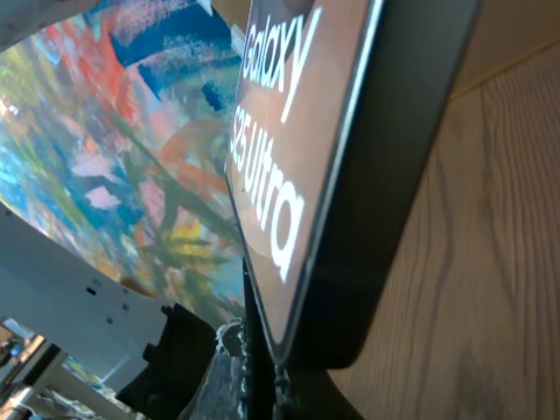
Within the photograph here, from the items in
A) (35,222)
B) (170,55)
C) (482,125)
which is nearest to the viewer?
(482,125)

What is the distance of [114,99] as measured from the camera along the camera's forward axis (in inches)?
36.20

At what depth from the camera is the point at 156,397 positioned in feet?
0.939

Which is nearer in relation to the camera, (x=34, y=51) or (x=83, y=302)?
(x=83, y=302)

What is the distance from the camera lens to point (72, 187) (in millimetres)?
1237

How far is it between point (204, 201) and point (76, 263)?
77.1 cm

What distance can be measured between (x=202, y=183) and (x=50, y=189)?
0.676m

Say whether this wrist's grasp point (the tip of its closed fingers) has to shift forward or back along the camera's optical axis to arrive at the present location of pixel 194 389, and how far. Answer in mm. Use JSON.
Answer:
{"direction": "forward", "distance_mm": 205}

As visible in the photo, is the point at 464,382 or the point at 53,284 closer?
the point at 53,284

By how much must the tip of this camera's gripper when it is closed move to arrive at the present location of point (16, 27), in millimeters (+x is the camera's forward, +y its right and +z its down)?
(102, -138, -136)

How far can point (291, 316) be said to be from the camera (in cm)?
6.3

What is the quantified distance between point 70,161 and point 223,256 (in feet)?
1.867

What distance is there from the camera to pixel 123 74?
2.823 ft

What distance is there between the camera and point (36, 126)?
109.2 centimetres

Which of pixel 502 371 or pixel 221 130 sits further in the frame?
pixel 221 130

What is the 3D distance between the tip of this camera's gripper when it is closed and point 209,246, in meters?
1.120

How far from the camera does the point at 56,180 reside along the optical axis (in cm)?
124.4

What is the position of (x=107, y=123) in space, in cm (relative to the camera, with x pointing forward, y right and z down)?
(98.3, -46.2, -23.4)

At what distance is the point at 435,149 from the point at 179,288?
1.126 meters

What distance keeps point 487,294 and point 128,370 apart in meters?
0.302

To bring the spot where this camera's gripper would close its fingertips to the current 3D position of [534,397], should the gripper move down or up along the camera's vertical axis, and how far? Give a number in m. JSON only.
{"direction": "down", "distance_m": 0.088}

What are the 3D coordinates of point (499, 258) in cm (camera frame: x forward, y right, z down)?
(35.6, 19.8, 4.4)

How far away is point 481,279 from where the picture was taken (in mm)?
353

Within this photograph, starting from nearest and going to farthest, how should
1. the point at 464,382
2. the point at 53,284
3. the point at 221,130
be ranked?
the point at 53,284, the point at 464,382, the point at 221,130

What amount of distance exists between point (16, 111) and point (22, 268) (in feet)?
3.546

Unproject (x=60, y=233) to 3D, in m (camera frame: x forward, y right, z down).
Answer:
(1.494, -0.907, 0.099)

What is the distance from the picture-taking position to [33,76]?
962mm
